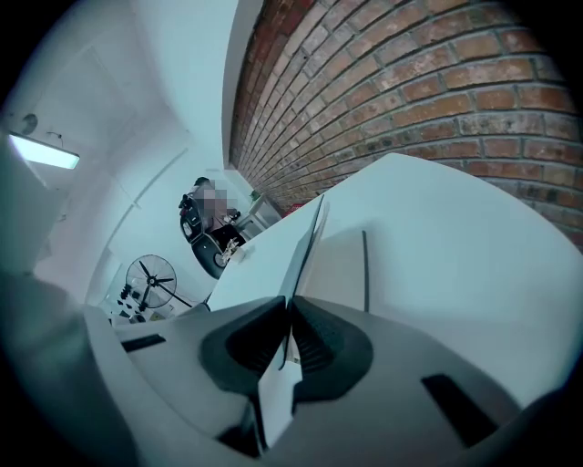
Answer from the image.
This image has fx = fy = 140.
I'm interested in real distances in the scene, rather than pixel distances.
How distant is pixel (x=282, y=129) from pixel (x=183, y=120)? 79.3 inches.
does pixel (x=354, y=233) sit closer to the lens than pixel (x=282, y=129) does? Yes.
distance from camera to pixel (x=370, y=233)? 8.5 inches.
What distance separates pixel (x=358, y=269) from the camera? 7.2 inches.
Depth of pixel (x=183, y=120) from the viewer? 54.6 inches.
